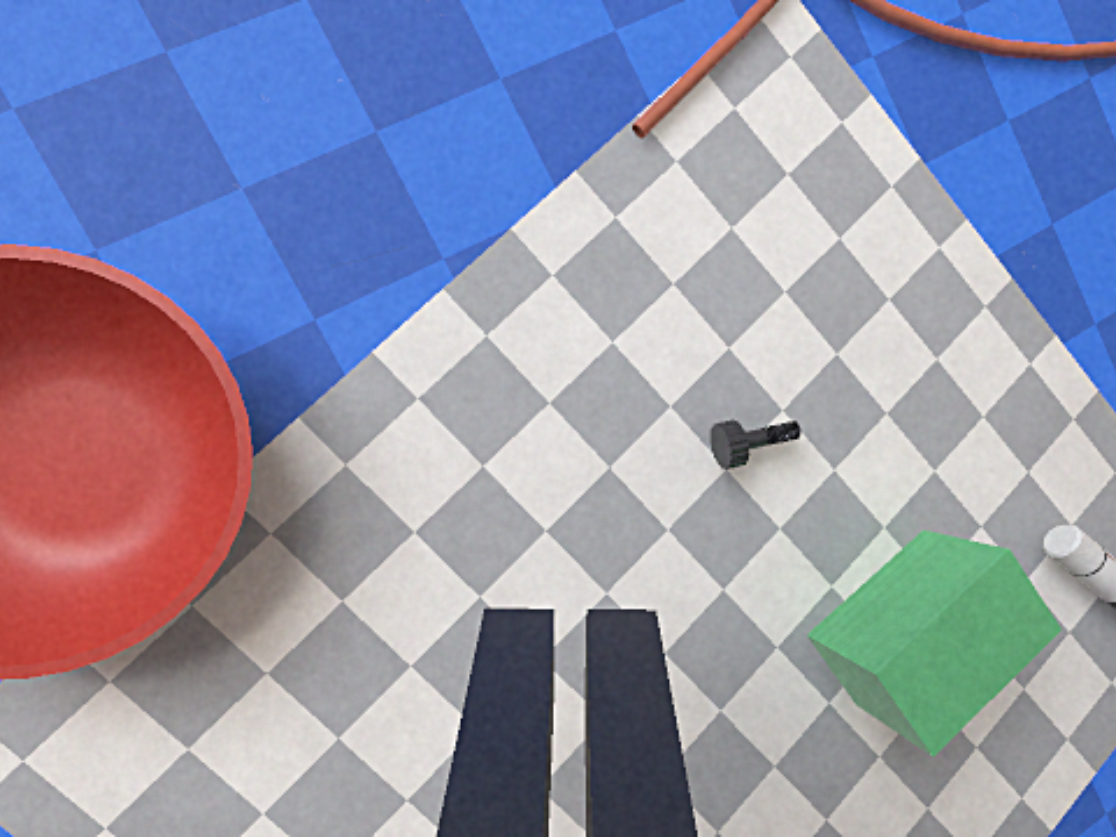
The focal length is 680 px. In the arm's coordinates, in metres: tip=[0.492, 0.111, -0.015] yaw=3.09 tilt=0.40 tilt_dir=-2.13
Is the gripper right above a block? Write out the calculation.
Block: pixel (935, 635)
Spot straight below the gripper: (522, 578)
Gap right in the picture ≈ 0.112 m
Gap up in the picture ≈ -0.011 m
Picture right, in the arm's axes = (cos(yaw), sin(yaw)) = (cos(3.09), sin(3.09)) = (-0.999, 0.052)
Picture up, in the arm's axes = (-sin(yaw), cos(yaw)) = (-0.052, -0.999)
Move = gap right · picture right + gap up · picture up = 0.112 · (-0.999, 0.052) + (-0.011) · (-0.052, -0.999) = (-0.111, 0.017) m
Goal = tip + move = (0.492, 0.111) + (-0.111, 0.017) = (0.381, 0.128) m
Length of the move = √((-0.111)² + 0.017²) = 0.112 m
Lined up (within 0.02 m)? 0.112 ≥ 0.02, so no
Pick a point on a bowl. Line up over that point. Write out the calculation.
Bowl: pixel (26, 461)
Spot straight below the gripper: (522, 578)
Gap right in the picture ≈ -0.125 m
Gap up in the picture ≈ 0.035 m
Picture right, in the arm's axes = (cos(yaw), sin(yaw)) = (cos(3.09), sin(3.09)) = (-0.999, 0.052)
Picture up, in the arm's axes = (-sin(yaw), cos(yaw)) = (-0.052, -0.999)
Move = gap right · picture right + gap up · picture up = -0.125 · (-0.999, 0.052) + 0.035 · (-0.052, -0.999) = (0.123, -0.041) m
Goal = tip + move = (0.492, 0.111) + (0.123, -0.041) = (0.615, 0.070) m
Length of the move = √(0.123² + (-0.041)²) = 0.130 m
Lined up before the move (within 0.02 m)? 0.130 ≥ 0.02, so no
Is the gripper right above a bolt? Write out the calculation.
Bolt: pixel (738, 442)
Spot straight below the gripper: (522, 578)
Gap right in the picture ≈ 0.062 m
Gap up in the picture ≈ 0.041 m
Picture right, in the arm's axes = (cos(yaw), sin(yaw)) = (cos(3.09), sin(3.09)) = (-0.999, 0.052)
Picture up, in the arm's axes = (-sin(yaw), cos(yaw)) = (-0.052, -0.999)
Move = gap right · picture right + gap up · picture up = 0.062 · (-0.999, 0.052) + 0.041 · (-0.052, -0.999) = (-0.064, -0.038) m
Goal = tip + move = (0.492, 0.111) + (-0.064, -0.038) = (0.428, 0.073) m
Length of the move = √((-0.064)² + (-0.038)²) = 0.074 m
Lined up (within 0.02 m)? 0.074 ≥ 0.02, so no
